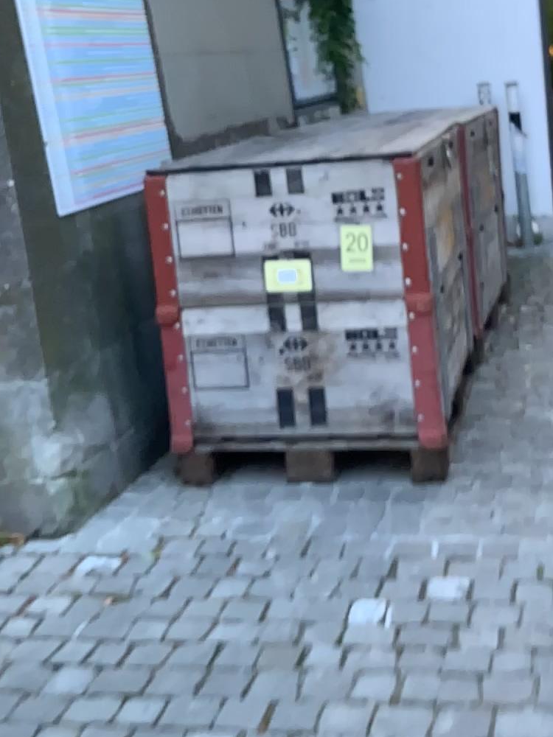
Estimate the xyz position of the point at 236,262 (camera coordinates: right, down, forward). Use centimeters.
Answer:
(-12, -31, 341)

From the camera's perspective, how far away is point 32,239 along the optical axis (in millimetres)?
3280

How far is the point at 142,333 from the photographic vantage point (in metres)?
3.67

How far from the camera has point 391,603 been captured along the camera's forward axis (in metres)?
2.75

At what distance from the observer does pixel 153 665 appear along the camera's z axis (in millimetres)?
2603

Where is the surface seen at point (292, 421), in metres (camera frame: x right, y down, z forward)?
(0.05, 0.15, 3.50)

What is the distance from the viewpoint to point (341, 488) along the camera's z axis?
3.49 meters

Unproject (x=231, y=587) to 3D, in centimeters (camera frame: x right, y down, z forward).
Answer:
(-11, 52, 292)

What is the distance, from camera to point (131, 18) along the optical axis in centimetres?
391

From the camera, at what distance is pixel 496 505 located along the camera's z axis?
10.6 feet

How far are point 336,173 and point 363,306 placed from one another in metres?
0.38

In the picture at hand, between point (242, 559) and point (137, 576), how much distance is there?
262 millimetres

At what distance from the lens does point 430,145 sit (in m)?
3.45

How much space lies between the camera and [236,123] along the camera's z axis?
4814 millimetres
